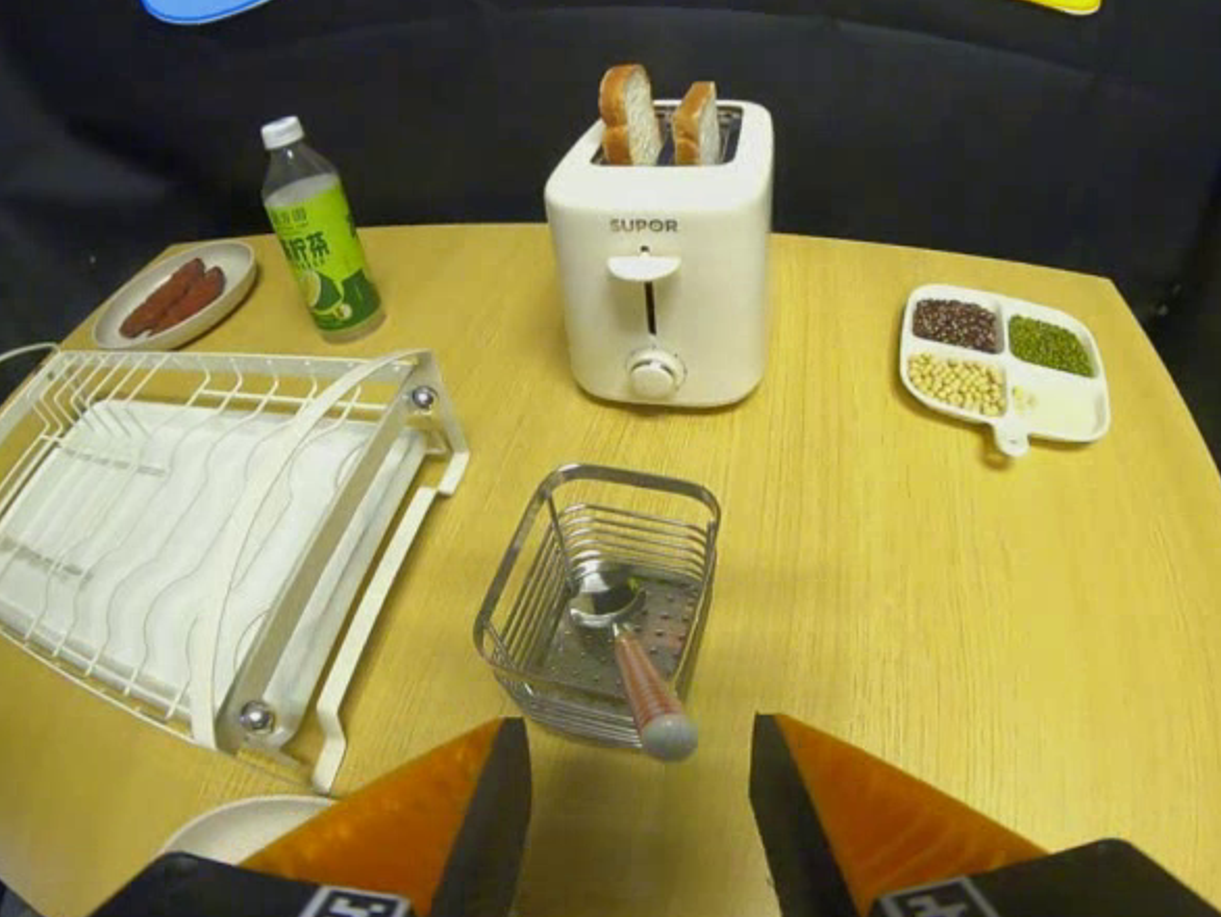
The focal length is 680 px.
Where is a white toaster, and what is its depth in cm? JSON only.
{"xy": [655, 226], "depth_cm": 33.4}
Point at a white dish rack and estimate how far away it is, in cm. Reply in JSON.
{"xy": [173, 511], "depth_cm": 38.4}
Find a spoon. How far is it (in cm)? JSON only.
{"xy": [607, 590], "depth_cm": 32.2}
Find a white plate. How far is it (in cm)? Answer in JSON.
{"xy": [238, 830], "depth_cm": 23.5}
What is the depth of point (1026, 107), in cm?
54.6
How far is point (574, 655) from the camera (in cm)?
30.8
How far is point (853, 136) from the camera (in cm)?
60.5
